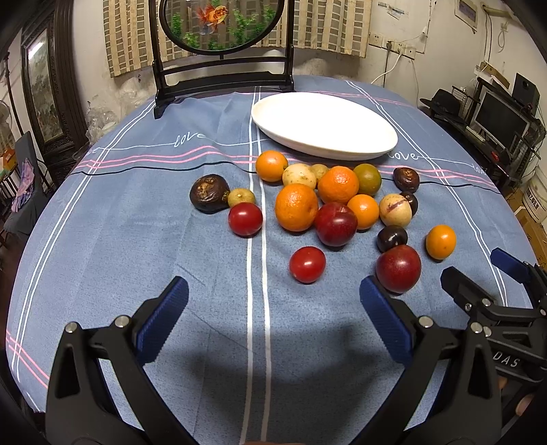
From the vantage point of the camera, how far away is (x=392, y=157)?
11.67 inches

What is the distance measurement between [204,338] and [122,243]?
138 millimetres

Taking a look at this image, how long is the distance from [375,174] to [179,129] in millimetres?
342

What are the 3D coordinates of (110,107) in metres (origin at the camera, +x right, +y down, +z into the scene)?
(-1.071, -0.725, 0.930)

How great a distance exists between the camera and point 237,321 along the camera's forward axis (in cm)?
14.5

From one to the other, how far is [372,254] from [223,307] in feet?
0.47

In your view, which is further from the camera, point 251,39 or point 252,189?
point 251,39

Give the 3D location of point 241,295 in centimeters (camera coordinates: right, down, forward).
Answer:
(-2.6, 6.2, 15.9)

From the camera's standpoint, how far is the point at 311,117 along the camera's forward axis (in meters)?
0.37

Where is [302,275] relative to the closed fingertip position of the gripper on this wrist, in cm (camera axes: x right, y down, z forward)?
(2.2, 1.0, 2.5)

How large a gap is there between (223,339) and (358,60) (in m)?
1.33

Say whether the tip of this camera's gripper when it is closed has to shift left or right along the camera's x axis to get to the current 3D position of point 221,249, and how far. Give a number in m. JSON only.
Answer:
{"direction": "left", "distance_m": 0.047}

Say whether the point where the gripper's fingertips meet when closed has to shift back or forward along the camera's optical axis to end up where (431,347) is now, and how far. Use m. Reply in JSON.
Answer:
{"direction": "back", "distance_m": 0.084}

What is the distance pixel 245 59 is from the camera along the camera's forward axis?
409mm

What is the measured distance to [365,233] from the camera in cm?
20.1

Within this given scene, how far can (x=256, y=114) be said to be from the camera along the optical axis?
1.053 feet

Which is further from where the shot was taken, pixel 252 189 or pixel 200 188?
pixel 252 189

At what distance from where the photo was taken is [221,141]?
316 millimetres

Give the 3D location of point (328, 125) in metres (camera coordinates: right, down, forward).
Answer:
(0.101, -0.170, 0.354)

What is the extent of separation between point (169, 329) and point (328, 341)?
113 millimetres

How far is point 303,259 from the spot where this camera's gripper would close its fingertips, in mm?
36

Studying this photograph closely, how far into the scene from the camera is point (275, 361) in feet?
0.41

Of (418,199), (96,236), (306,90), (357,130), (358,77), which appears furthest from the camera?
(358,77)

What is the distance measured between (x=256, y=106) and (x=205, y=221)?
241 millimetres

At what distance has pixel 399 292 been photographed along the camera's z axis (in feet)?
0.48

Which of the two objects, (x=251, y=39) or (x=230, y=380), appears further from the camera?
(x=251, y=39)

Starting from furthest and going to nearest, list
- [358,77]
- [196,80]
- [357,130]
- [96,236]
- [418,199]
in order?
[358,77], [196,80], [357,130], [418,199], [96,236]
